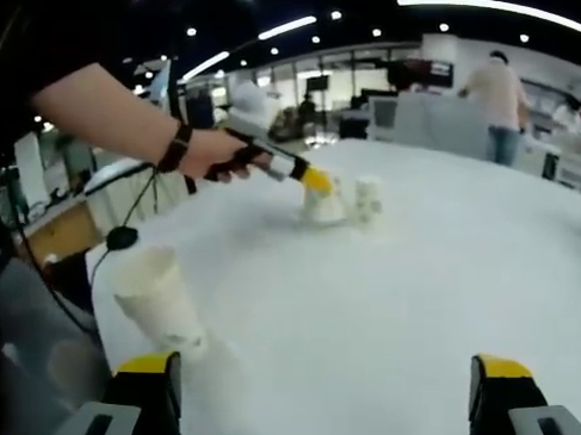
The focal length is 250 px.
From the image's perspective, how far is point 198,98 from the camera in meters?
5.354

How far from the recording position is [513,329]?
172 millimetres

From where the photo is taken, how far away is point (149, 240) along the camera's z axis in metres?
0.479

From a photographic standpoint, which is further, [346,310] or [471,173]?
[471,173]

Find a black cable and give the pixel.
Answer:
(125, 221)

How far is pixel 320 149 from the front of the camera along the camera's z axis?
103.4cm

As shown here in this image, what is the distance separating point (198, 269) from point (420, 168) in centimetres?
67.2

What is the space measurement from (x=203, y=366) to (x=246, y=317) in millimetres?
76

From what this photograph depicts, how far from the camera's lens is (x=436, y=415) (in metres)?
0.128

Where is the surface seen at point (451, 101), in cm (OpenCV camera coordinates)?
(68.2, -54.1, 87.1)

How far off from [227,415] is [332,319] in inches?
5.66

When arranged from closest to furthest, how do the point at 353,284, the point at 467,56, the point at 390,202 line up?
the point at 353,284, the point at 390,202, the point at 467,56

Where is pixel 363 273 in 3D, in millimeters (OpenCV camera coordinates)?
(91, 70, 305)

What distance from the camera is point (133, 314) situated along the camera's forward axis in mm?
171

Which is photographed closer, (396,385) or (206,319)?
(396,385)

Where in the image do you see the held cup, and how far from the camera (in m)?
(323, 204), 0.396 m

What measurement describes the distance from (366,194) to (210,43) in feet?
18.853

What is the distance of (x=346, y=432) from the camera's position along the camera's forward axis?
0.444 feet

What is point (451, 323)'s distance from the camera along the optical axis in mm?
206
